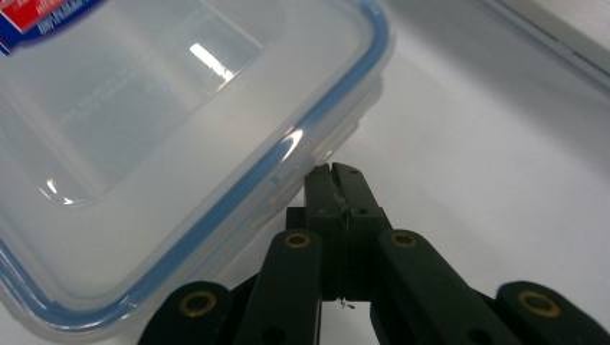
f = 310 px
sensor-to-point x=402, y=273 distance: 0.061 m
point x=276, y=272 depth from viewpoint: 0.062 m
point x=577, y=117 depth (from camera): 0.156 m
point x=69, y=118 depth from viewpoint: 0.155 m
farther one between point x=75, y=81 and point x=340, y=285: point x=75, y=81
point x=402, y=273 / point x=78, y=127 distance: 0.165 m
